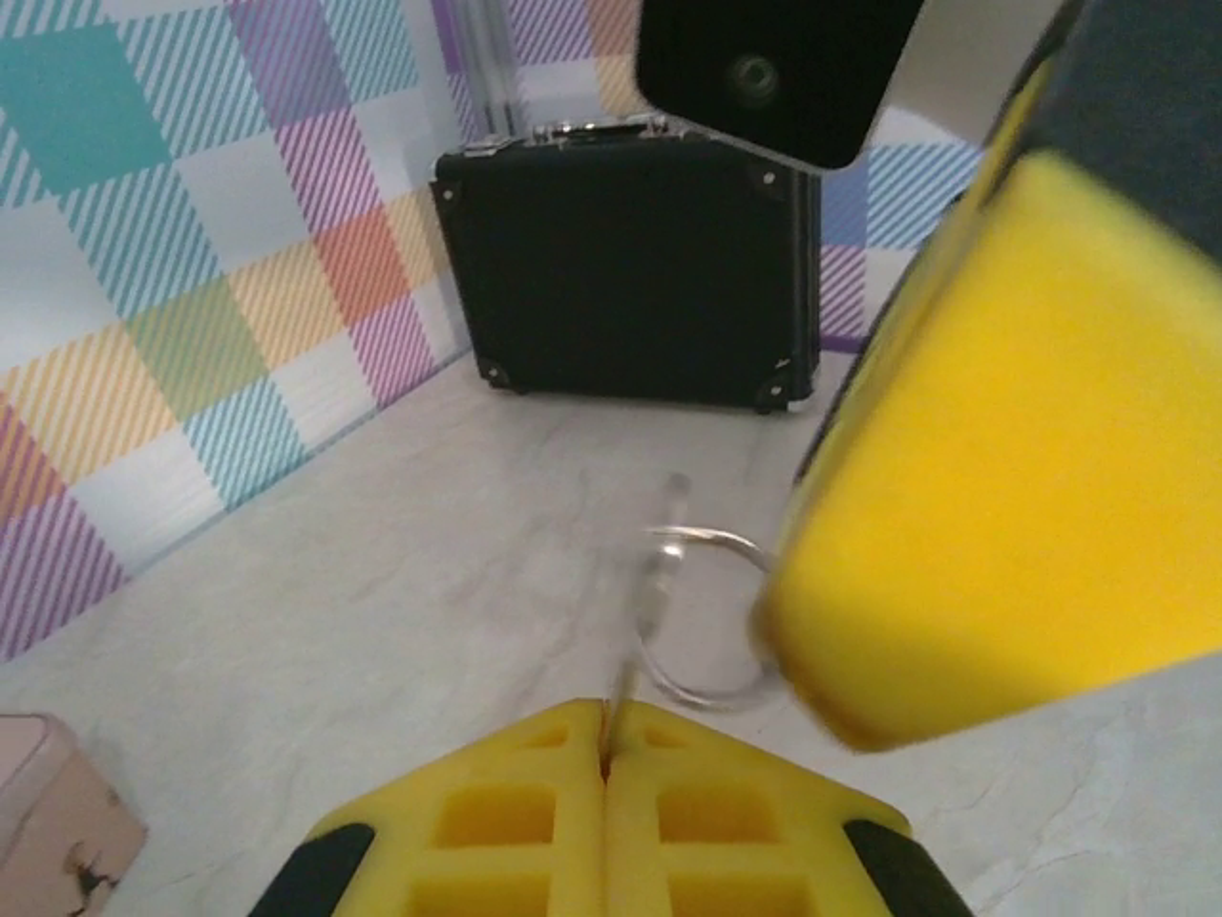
Someone wants to drag the pink tin box @ 69,835 to the black case @ 634,258. Do they drag it right or left in the picture? Format: JSON
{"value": "right"}
Moving the pink tin box @ 69,835 so it sits at the black case @ 634,258: farther from the camera, or closer to the camera? Format: JSON
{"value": "farther"}
Quick check: is the black case @ 634,258 less than 6.8 inches wide? Format: JSON
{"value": false}
When the black case @ 634,258 is moved to the pink tin box @ 69,835, is the motion up or down in the image? Format: JSON
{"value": "down"}
